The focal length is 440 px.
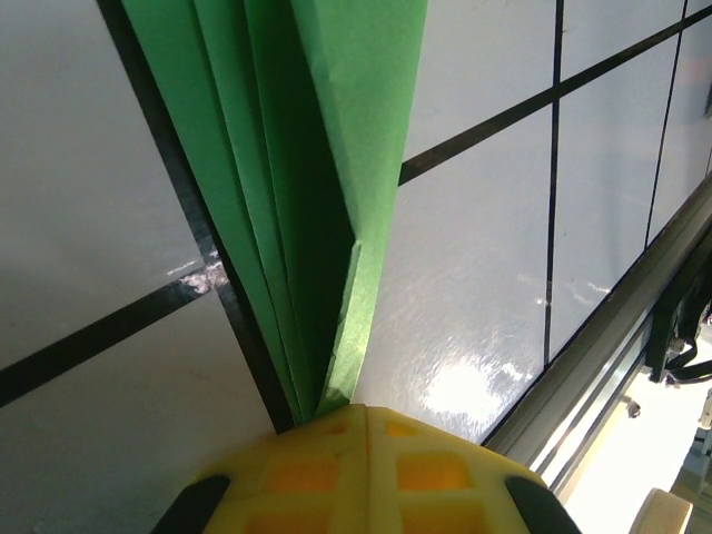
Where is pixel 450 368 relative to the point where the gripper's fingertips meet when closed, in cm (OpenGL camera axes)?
(2.4, 0.8, -2.2)

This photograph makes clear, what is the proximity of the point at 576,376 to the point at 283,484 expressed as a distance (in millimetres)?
169

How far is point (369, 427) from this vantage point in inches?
3.13

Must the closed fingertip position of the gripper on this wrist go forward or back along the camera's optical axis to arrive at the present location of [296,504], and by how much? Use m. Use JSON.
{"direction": "back", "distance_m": 0.035}

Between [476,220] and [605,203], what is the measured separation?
87 mm

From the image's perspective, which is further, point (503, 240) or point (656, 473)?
point (656, 473)

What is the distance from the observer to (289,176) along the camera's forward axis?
65 millimetres

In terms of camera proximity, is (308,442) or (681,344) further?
(681,344)

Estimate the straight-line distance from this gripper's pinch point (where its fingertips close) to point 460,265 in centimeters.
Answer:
4.4

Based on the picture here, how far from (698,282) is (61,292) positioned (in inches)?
14.21

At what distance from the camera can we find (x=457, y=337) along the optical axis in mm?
114

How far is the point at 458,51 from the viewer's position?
8.5cm

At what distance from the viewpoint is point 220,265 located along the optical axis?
0.207ft

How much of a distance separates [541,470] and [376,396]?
0.458 feet

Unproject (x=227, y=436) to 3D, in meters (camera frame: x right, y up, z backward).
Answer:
(-0.021, -0.027, -0.072)

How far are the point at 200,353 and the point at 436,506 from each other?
0.039 m

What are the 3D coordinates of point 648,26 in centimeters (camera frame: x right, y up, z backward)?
(9.8, 8.1, -14.5)

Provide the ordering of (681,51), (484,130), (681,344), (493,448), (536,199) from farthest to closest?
(681,344), (681,51), (493,448), (536,199), (484,130)

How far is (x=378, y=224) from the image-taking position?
74 mm

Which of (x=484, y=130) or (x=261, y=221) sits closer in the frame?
(x=261, y=221)

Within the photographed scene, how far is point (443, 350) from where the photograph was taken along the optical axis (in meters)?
0.112

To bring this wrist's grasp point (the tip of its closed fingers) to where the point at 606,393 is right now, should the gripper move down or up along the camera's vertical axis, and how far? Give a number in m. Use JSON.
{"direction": "down", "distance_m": 0.035}

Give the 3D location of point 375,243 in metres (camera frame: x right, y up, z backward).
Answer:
(0.004, 0.004, -0.075)

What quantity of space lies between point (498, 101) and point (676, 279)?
0.842ft

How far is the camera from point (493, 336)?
12.8 centimetres

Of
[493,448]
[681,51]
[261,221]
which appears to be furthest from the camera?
[681,51]

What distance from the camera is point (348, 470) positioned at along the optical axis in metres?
0.066
